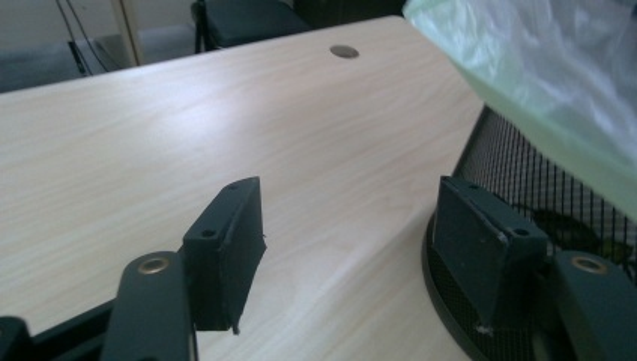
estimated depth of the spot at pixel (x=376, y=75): 49.3 cm
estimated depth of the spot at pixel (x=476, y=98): 49.3 cm
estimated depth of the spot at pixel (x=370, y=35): 60.9 cm
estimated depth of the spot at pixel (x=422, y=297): 25.0 cm
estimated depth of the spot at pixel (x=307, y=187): 31.3 cm
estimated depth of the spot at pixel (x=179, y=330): 4.8 cm
